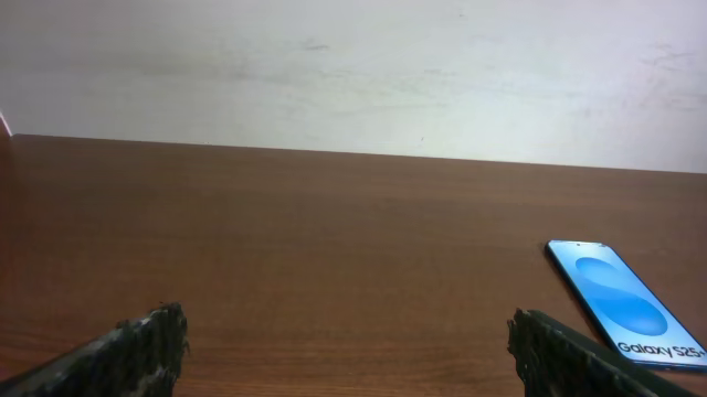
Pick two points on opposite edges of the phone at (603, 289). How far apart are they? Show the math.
True span: about 15.9 cm
Opposite edges: (559, 240), (676, 368)
Span in pixels = sqrt((676 - 559)^2 + (368 - 240)^2) = 173 px
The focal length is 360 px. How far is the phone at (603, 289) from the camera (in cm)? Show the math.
Depth = focal length * true span / span in pixels = 360 * 15.9 / 173 = 33.1 cm
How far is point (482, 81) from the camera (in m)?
0.568
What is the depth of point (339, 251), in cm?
39.1
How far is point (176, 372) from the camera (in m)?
0.093
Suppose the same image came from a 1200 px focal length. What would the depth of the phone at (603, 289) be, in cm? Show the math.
Depth = focal length * true span / span in pixels = 1200 * 15.9 / 173 = 110.3 cm
